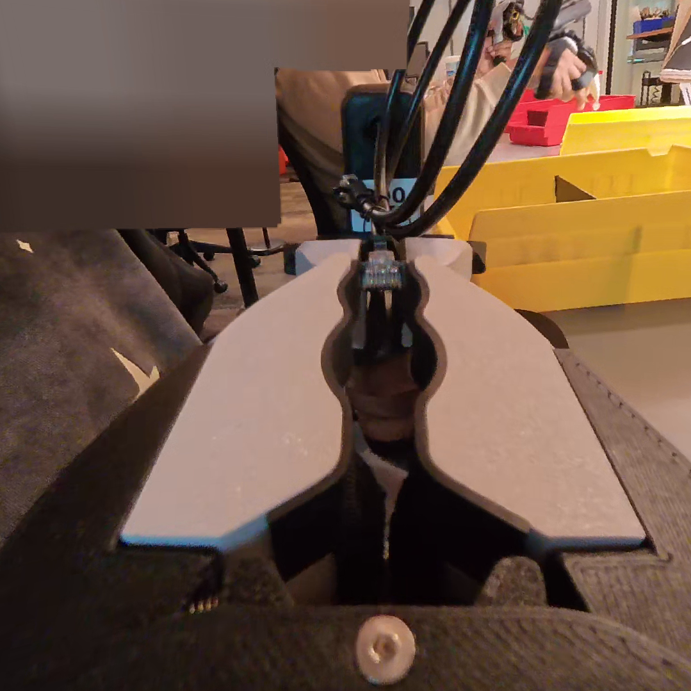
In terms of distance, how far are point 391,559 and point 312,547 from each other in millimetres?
184

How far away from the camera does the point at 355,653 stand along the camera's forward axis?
54 mm

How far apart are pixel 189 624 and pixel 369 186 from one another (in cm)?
24.9

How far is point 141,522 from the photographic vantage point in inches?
2.76

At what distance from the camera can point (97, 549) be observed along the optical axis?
0.07 meters

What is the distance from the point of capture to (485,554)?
0.232 ft

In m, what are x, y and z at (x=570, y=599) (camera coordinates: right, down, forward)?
(0.027, 0.029, 0.061)

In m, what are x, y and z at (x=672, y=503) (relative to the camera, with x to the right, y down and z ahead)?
(0.044, 0.021, 0.067)

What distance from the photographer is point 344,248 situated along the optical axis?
18.9 cm

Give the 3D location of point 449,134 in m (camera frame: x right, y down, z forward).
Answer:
(0.030, -0.060, 0.138)

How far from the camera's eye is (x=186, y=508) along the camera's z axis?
0.07 m

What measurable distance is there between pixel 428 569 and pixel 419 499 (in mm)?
173

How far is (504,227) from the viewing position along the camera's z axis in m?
0.40

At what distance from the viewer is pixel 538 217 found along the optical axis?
39.3 cm

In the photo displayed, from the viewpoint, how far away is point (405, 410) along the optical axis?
0.876 feet
